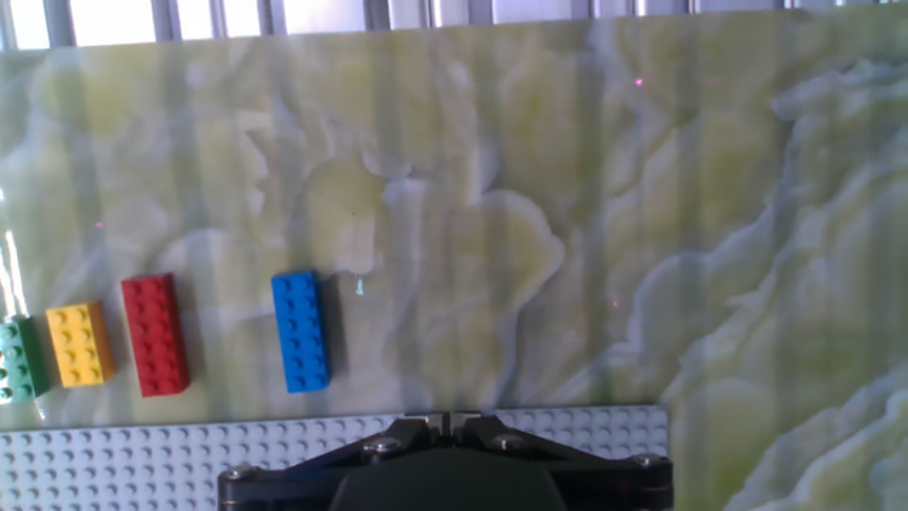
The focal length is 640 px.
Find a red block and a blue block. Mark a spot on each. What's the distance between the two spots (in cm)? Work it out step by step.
Red block: at (149, 297), depth ≈ 25.1 cm
Blue block: at (294, 288), depth ≈ 25.3 cm
Gap across the image ≈ 5.6 cm
Depth gap = 25.3 − 25.1 = 0.2 cm
Straight-line distance = √(gap across the image² + depth gap²) = √(5.6² + 0.2²) = 5.6 cm
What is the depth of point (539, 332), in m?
0.269
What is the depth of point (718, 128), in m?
0.260
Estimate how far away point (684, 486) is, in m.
0.282
